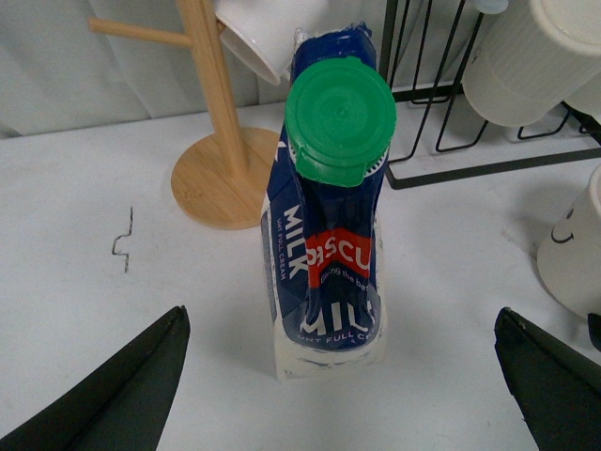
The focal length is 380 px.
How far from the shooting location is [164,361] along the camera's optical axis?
85 mm

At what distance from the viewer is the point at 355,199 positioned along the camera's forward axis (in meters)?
0.10

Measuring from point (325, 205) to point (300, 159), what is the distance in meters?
0.02

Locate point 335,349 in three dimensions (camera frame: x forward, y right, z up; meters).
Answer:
(0.147, 0.014, -0.046)

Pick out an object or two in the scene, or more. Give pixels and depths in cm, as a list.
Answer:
- milk carton (329,244): 11.6 cm
- wooden mug tree (211,113): 28.4 cm

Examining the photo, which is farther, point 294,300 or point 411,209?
point 411,209

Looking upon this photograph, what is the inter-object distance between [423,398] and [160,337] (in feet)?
0.69

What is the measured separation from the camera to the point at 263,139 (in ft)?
1.22

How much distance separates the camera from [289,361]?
0.633 ft

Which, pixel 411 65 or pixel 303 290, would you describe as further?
pixel 411 65

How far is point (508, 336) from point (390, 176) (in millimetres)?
268

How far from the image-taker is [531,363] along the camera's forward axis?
0.09 metres

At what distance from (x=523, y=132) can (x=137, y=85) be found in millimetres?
387

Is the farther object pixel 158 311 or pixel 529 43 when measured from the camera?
pixel 158 311

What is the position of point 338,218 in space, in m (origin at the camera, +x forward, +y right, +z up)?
(0.109, 0.011, 0.004)

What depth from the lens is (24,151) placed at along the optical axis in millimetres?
398

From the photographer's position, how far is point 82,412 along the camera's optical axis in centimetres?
6.4

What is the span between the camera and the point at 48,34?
0.31 meters
